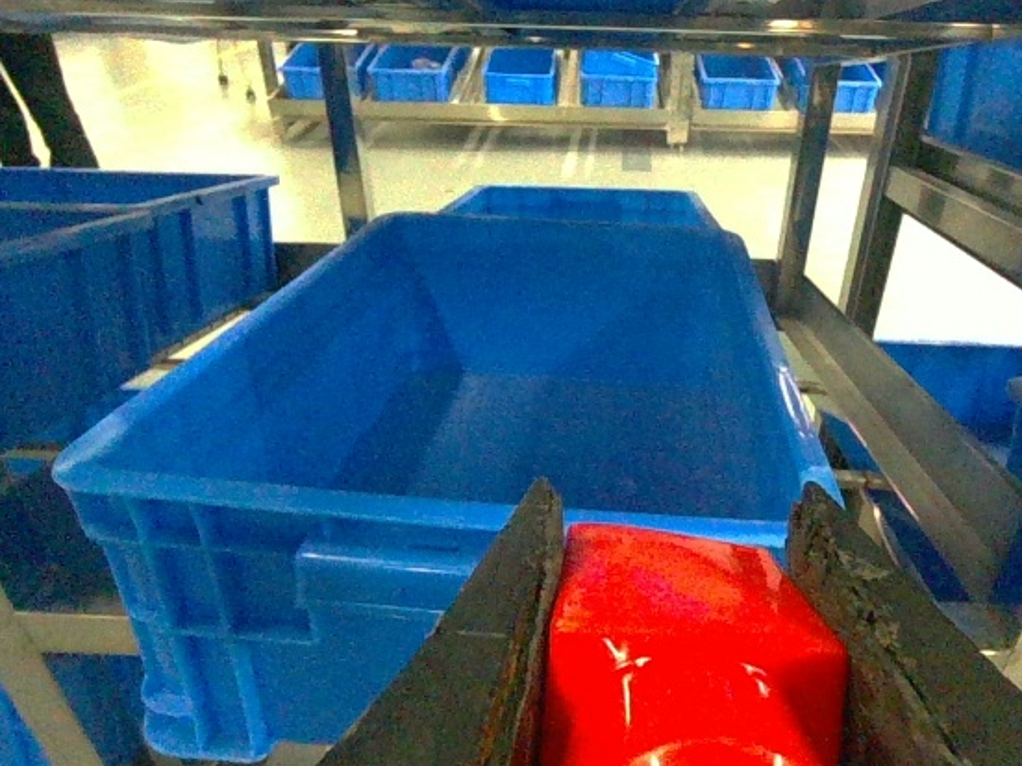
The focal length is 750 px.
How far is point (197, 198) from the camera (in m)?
0.920
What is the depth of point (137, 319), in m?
0.801
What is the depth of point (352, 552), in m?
0.291
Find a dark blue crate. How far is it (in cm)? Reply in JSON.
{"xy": [463, 376], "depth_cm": 73.9}
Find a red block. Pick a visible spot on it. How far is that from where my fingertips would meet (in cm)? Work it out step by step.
Where the fingertips would meet: pixel (666, 508), depth ≈ 10.1 cm
Red block: pixel (689, 644), depth ≈ 7.3 cm
Ahead = object depth - fingertip depth = 7.3 - 10.1 = -2.8 cm
Right of the fingertips ≈ 0.0 cm
Down from the fingertips ≈ 0.7 cm
Total distance = sqrt(ahead^2 + right^2 + down^2) = sqrt((-2.8)^2 + 0.0^2 + 0.7^2) = 2.9 cm
